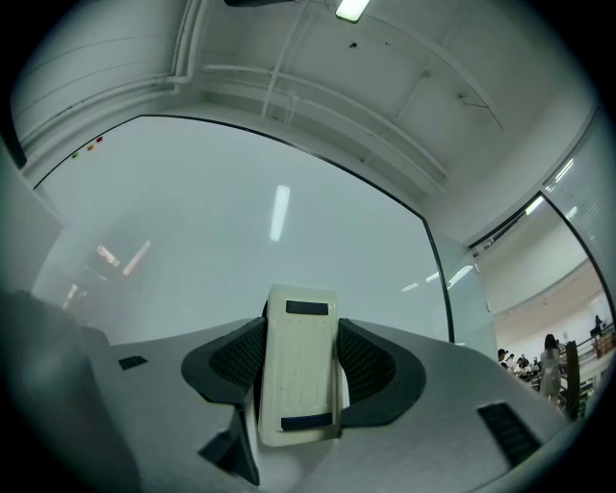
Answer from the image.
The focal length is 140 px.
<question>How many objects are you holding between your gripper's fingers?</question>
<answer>You are holding one object.</answer>
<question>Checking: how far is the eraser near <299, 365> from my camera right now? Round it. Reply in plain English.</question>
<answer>Somewhere near 8 cm.</answer>
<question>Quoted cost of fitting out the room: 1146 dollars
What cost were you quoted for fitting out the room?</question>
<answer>1146 dollars</answer>
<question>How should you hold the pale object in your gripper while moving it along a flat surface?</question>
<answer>Firmly, with light, even pressure</answer>
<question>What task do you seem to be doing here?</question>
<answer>Wiping a whiteboard with an eraser</answer>
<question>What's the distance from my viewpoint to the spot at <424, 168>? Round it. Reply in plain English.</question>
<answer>It's about 150 cm away.</answer>
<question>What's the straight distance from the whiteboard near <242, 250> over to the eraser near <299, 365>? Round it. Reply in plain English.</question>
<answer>Best guess: 11 cm.</answer>
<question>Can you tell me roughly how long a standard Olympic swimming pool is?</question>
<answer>An Olympic swimming pool is 50 metres long.</answer>
